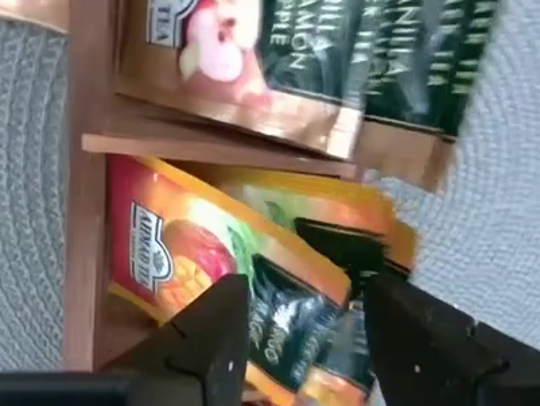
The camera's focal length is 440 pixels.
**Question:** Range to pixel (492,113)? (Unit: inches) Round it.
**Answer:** Pixel (492,113) sits 7 in from the camera.

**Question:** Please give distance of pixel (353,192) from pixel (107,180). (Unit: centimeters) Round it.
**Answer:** Pixel (353,192) and pixel (107,180) are 6 cm apart.

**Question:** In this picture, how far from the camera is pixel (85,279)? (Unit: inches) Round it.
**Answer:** Looking through the camera, pixel (85,279) is about 4 in away.

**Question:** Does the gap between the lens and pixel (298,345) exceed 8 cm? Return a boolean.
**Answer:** True

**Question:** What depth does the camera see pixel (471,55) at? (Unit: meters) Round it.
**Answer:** Pixel (471,55) appears at a camera distance of 0.09 m.

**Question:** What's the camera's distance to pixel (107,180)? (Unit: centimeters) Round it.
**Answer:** Pixel (107,180) is at a depth of 12 cm.

